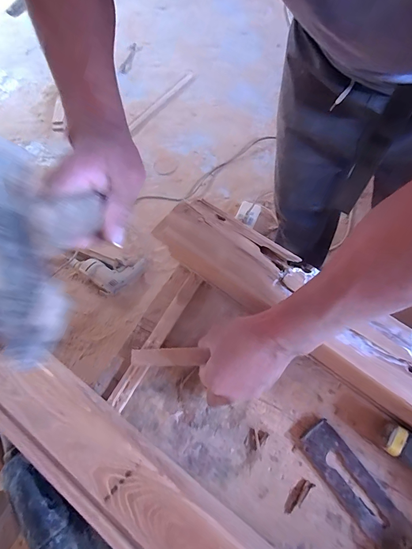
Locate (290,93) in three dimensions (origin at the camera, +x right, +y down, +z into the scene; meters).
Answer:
(0.147, -0.313, 0.575)

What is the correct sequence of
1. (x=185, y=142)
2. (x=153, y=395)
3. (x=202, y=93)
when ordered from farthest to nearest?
(x=202, y=93) → (x=185, y=142) → (x=153, y=395)

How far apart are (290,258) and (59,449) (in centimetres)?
33.4

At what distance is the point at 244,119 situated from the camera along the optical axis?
5.100 feet

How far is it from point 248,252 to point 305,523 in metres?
0.31

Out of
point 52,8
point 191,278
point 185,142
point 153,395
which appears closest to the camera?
point 52,8

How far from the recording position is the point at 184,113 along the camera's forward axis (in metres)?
1.55

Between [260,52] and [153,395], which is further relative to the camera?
[260,52]

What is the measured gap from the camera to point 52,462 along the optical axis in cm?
34.6

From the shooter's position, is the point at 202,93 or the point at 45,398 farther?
the point at 202,93

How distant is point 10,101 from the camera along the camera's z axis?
5.583 ft

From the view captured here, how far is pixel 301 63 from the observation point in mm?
513

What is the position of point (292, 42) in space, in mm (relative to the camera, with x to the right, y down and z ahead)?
(133, -357, 510)

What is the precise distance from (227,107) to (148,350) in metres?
1.46

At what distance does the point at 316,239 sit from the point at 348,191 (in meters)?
0.37

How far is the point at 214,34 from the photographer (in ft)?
5.61

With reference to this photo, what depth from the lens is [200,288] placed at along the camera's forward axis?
0.48 metres

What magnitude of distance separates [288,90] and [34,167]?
4.389ft

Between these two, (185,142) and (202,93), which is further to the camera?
(202,93)

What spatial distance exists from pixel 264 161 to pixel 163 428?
4.125 ft

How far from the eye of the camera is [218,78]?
65.03 inches

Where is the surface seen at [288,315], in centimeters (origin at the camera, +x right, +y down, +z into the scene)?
(8.0, 3.9, 32.3)

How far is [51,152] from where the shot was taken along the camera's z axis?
1547 millimetres
